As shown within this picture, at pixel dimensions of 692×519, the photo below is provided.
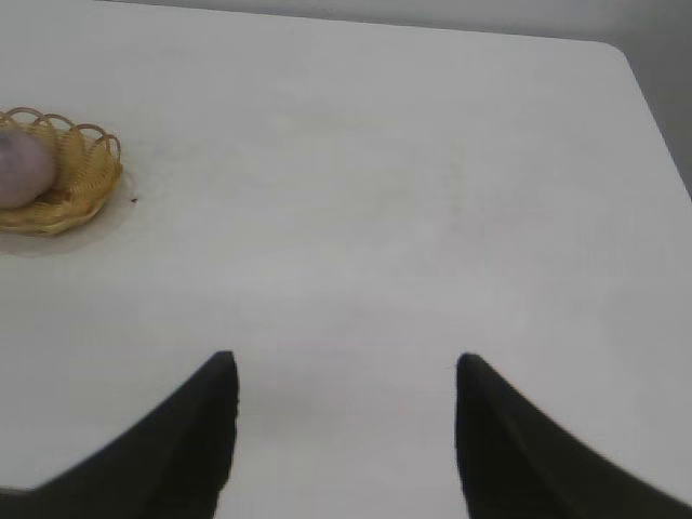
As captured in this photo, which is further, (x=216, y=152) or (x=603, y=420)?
(x=216, y=152)

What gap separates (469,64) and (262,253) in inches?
13.22

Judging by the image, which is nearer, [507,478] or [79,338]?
[507,478]

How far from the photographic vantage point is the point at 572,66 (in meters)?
0.610

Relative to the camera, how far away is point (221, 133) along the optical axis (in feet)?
1.646

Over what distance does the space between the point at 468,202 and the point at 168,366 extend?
0.881 feet

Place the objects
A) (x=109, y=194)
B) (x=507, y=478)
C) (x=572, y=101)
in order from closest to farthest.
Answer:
(x=507, y=478) < (x=109, y=194) < (x=572, y=101)

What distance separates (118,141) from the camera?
0.484m

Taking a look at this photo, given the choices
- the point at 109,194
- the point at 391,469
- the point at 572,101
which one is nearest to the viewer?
the point at 391,469

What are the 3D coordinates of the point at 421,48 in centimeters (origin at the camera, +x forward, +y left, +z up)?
(61.6, -7.9, 22.1)

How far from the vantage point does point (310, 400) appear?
1.136 ft

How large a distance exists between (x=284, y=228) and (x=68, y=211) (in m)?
0.158

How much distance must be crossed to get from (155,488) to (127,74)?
21.31 inches

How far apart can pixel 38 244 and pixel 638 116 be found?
0.554m

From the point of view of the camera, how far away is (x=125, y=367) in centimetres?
35.4

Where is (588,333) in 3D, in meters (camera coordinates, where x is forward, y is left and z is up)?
(0.392, -0.168, -0.060)

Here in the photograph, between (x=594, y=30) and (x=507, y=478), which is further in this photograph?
(x=594, y=30)

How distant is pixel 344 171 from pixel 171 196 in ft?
0.478

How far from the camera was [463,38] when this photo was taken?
635 millimetres

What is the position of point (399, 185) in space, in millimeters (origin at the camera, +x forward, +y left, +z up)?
(476, -43, 54)

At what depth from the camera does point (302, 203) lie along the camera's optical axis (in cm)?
45.5

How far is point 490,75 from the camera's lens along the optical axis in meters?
0.590

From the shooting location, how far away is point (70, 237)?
41.8 cm
